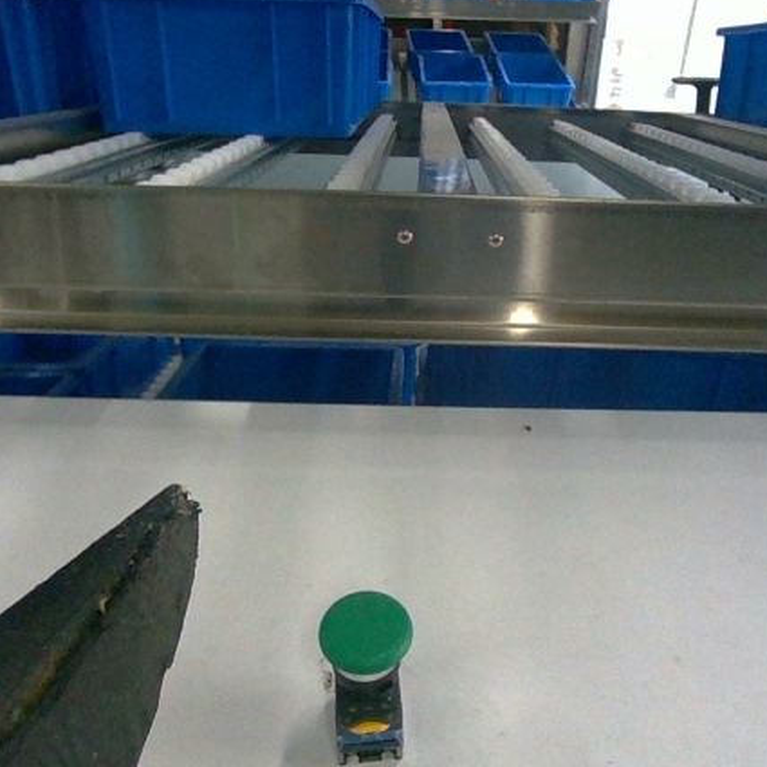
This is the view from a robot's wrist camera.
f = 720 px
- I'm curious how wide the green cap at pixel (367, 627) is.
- 3.7 cm.
